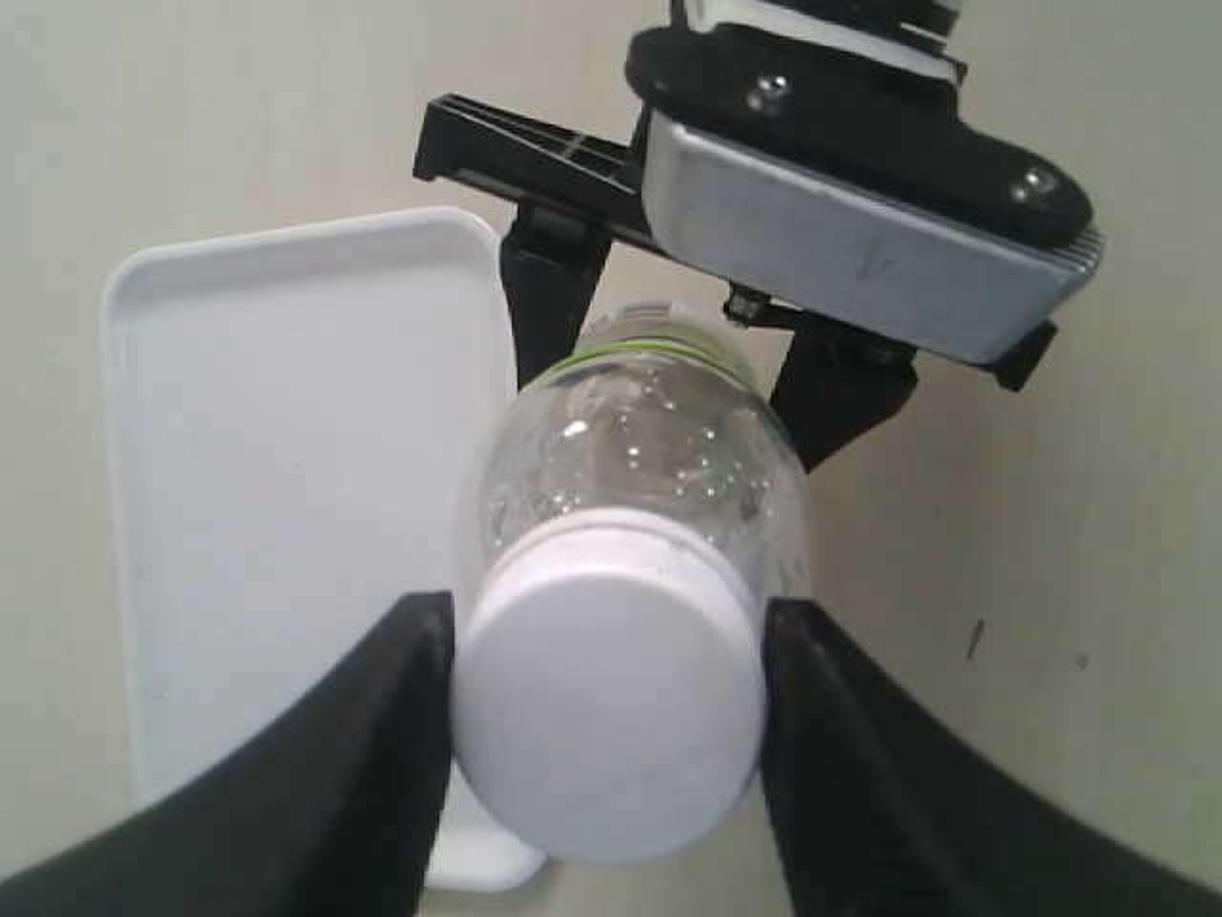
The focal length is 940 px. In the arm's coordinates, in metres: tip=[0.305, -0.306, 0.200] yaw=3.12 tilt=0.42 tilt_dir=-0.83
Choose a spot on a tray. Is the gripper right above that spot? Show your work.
Tray: pixel (289, 480)
Spot straight below the gripper: (797, 469)
Offset right in the picture: about -0.214 m
Offset up in the picture: about -0.014 m
Picture right, in the arm's axes = (cos(yaw), sin(yaw)) = (cos(3.12), sin(3.12)) = (-1.000, 0.022)
Picture up, in the arm's axes = (-sin(yaw), cos(yaw)) = (-0.022, -1.000)
Move = offset right * picture right + offset up * picture up = -0.214 * (-1.000, 0.022) + (-0.014) * (-0.022, -1.000) = (0.214, 0.009) m
New position = tip + move = (0.305, -0.306) + (0.214, 0.009) = (0.519, -0.297) m
Distance to move = sqrt(0.214^2 + 0.009^2) = 0.214 m
Lined up (within 0.02 m)? 0.214 >= 0.02, so no
